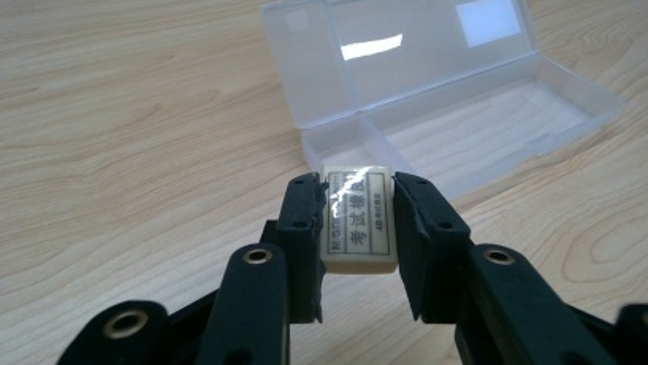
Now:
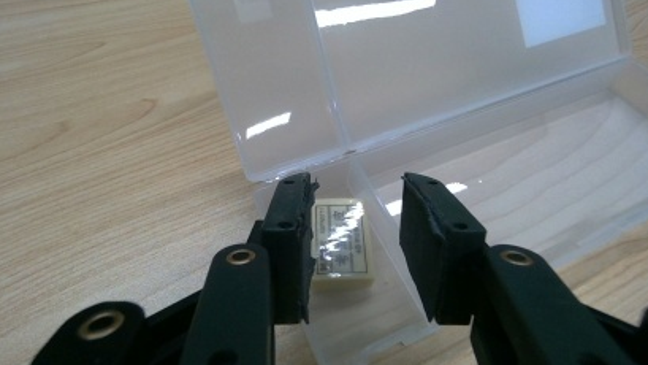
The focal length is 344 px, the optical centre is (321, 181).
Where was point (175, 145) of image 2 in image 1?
[236, 116]
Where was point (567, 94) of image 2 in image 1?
[505, 80]
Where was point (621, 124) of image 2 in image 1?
[542, 99]
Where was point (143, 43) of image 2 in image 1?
[202, 55]
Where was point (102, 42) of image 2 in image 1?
[172, 54]
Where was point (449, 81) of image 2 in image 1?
[420, 68]
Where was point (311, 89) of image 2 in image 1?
[333, 70]
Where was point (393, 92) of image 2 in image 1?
[384, 74]
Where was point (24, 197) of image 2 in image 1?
[140, 148]
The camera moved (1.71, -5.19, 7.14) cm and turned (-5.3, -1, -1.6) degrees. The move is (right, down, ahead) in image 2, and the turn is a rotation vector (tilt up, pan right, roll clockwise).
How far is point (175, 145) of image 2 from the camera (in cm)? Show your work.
Same point in image 1: (236, 116)
Lens distortion: small
Without the rotation = (236, 116) rotated by (5.3, 1, 1.6) degrees = (243, 80)
Shift in x = 243 - 175 = 68 px
Pixels from centre = 243 - 321 = -78 px
Depth = (focal length * move right - pixels from centre * move ahead) / shift = (344 * 1.71 - (-78) * 7.14) / 68 = (588.24 - (-556.92)) / 68 = 1145.16 / 68 = 16.8 cm
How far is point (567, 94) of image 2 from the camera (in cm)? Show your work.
Same point in image 1: (505, 80)
Lens distortion: small
Without the rotation = (505, 80) rotated by (5.3, 1, 1.6) degrees = (522, 49)
Shift in x = 522 - 567 = -45 px
Pixels from centre = 522 - 321 = 201 px
Depth = (focal length * move right - pixels from centre * move ahead) / shift = (344 * 1.71 - 201 * 7.14) / (-45) = (588.24 - 1435.14) / (-45) = -846.9 / (-45) = 18.8 cm
